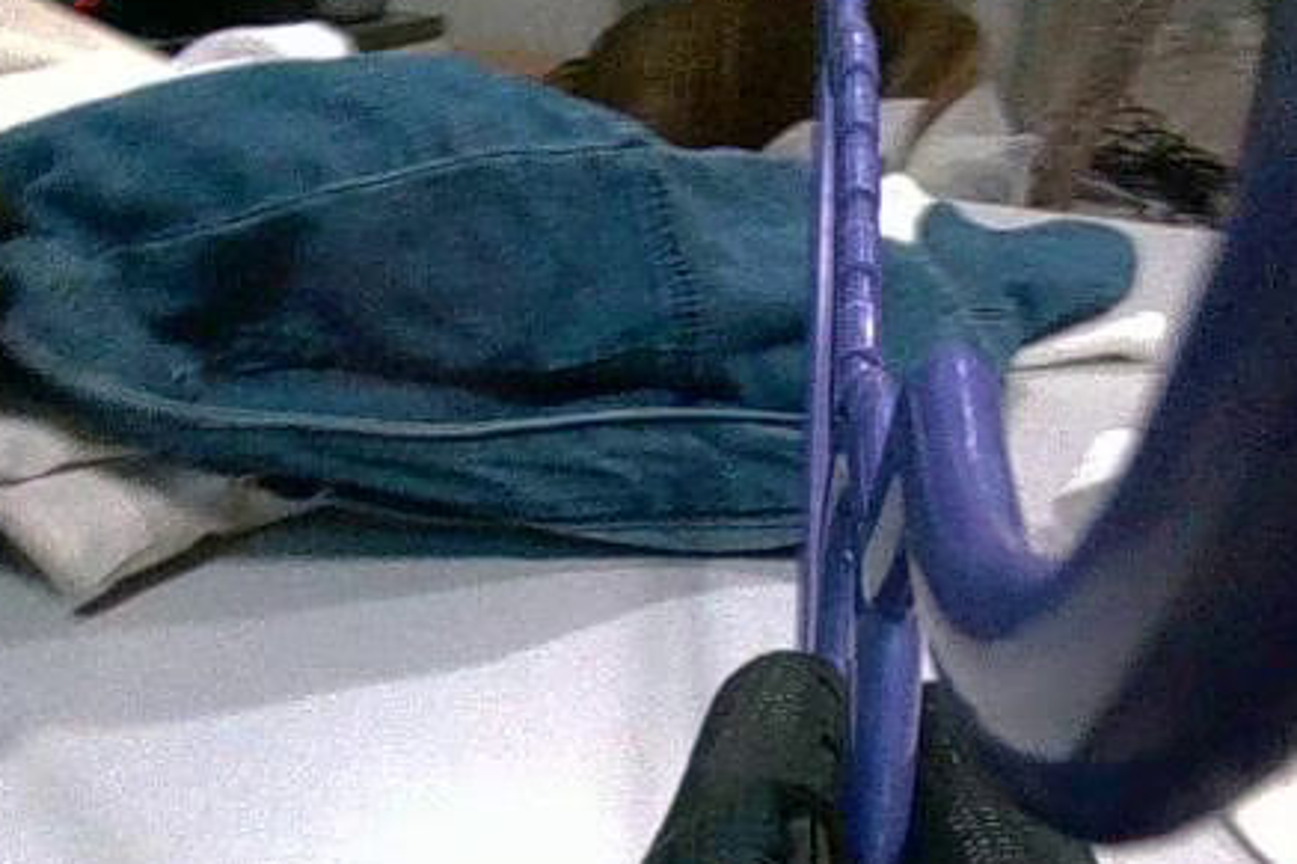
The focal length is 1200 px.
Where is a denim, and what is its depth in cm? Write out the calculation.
Position in the image: (425, 286)
Edge pixels: (361, 497), (423, 56)
Apparent size = √((423 − 361)² + (497 − 56)²) = 445 px
Physical size ≈ 12.7 cm
Depth = focal length × physical size ÷ apparent size = 1200 × 12.7 ÷ 445 = 34.2 cm
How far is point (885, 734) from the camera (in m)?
0.076
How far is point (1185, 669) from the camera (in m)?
0.058
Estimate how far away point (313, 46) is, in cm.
40.8
